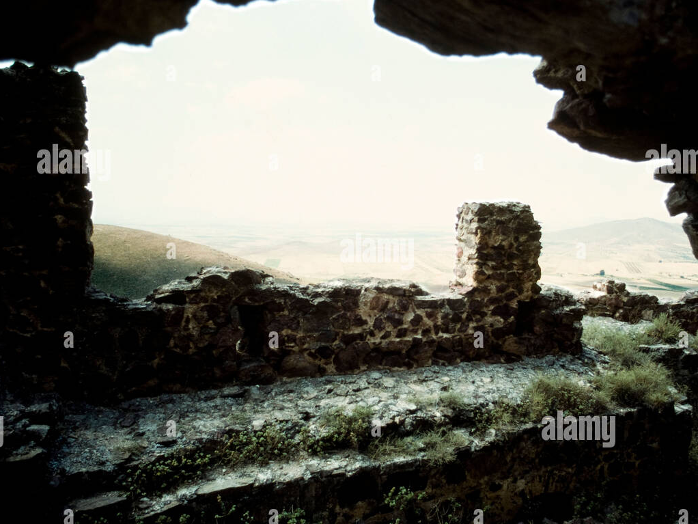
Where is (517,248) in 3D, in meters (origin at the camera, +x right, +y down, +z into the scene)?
(2.80, -0.21, 7.61)

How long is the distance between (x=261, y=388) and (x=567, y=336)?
513 cm

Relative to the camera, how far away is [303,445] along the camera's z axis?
4.99 metres

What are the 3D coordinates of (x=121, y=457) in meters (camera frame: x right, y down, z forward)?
(-2.18, 1.89, 4.55)

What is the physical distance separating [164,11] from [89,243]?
14.9ft

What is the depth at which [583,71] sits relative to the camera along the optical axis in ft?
10.3

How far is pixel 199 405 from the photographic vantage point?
5774 millimetres

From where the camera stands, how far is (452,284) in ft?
26.5

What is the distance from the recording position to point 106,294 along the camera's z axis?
601 centimetres

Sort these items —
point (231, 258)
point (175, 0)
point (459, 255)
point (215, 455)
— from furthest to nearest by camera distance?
point (231, 258) > point (459, 255) > point (215, 455) > point (175, 0)

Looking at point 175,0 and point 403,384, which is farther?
point 403,384

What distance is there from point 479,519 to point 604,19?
16.3 ft

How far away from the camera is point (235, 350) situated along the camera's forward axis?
6351mm

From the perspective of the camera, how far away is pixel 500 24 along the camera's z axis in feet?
7.32

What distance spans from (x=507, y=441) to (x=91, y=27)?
17.4 feet

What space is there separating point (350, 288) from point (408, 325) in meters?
1.09

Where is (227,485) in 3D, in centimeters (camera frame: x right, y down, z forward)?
(-113, 209, 434)

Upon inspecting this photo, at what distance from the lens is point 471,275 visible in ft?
25.0

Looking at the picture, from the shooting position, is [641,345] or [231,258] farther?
[231,258]

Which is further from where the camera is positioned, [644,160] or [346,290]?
[346,290]

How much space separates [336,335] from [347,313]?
0.35 meters

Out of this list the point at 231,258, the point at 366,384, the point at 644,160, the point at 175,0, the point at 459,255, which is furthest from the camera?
the point at 231,258

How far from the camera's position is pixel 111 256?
18833mm
